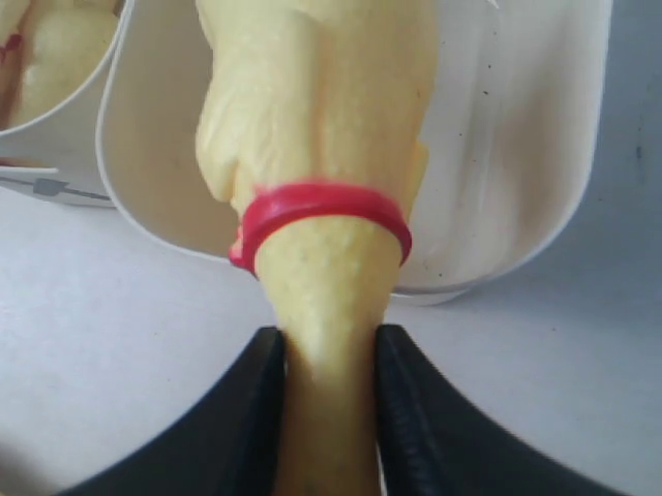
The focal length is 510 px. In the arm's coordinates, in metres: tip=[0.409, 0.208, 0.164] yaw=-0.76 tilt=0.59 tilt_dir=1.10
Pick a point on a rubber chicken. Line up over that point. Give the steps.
Rubber chicken: at (323, 83)
Going straight down, the gripper lands at: (327, 361)
Error right in the picture: about 0.002 m
Error up in the picture: about 0.060 m
Picture right, in the arm's axes = (cos(yaw), sin(yaw)) = (cos(-0.76), sin(-0.76)) = (0.725, -0.689)
Picture up, in the arm's axes = (-sin(yaw), cos(yaw)) = (0.689, 0.725)
Move = error right * picture right + error up * picture up = 0.002 * (0.725, -0.689) + 0.060 * (0.689, 0.725) = (0.043, 0.042) m
Target = tip + move = (0.409, 0.208) + (0.043, 0.042) = (0.452, 0.250) m
Distance to move = sqrt(0.043^2 + 0.042^2) = 0.060 m
Lined up already (within 0.02 m)? 0.060 >= 0.02, so no
